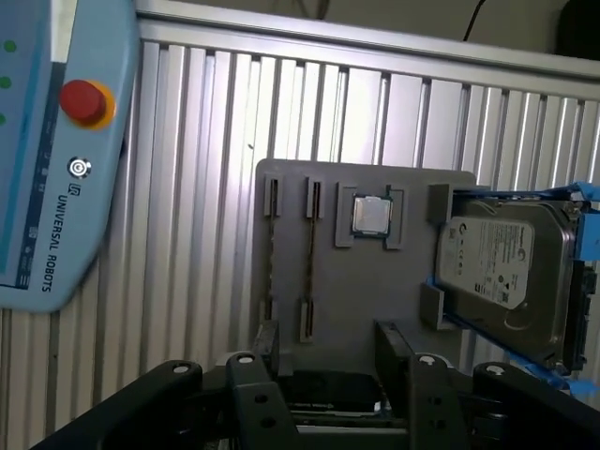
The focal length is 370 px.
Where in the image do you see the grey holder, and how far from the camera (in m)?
(361, 292), 0.347 m

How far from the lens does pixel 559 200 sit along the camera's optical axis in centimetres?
21.7

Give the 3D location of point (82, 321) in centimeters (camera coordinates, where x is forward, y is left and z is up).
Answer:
(33.2, 19.8, -8.3)

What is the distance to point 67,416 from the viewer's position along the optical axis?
13.35 inches

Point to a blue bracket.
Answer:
(588,237)

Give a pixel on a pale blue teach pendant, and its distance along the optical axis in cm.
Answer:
[56, 141], 28.6 cm

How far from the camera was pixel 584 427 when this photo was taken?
3.13 inches

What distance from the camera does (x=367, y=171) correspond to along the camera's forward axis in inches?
13.27

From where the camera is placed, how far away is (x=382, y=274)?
13.66 inches

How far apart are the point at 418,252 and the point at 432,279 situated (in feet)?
0.10

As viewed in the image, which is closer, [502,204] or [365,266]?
[502,204]

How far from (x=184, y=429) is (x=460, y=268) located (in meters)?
0.26

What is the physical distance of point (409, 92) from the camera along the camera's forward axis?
341 millimetres

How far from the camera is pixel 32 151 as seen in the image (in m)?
0.29

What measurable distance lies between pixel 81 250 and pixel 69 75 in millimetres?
136

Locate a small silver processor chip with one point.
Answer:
[372,216]

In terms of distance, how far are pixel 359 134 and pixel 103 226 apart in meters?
0.23

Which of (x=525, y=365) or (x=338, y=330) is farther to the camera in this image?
(x=338, y=330)

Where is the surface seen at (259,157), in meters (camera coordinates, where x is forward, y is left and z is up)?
(0.334, 0.037, 0.065)

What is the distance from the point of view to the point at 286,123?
334 mm

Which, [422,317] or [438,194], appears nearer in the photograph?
[438,194]
